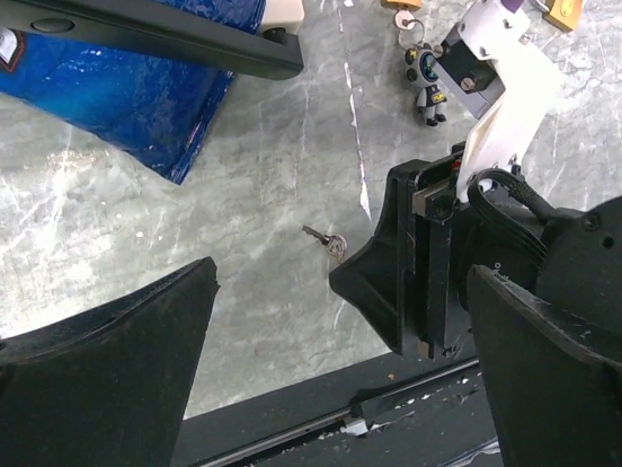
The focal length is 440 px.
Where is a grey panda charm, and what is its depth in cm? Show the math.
Location: (432, 99)
Edges: (413, 45), (437, 124)
Span in the image = √((437 - 413)² + (124 - 45)²) = 83 px
Physical span ≈ 5.9 cm
Distance = focal length · physical span / span in the image = 440 · 5.9 / 83 = 31.3 cm
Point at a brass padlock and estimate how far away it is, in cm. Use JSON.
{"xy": [565, 0], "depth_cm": 38.3}
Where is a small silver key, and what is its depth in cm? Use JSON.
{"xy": [334, 243], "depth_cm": 30.9}
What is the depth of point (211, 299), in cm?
14.6
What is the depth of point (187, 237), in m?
0.270
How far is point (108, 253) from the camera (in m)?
0.252
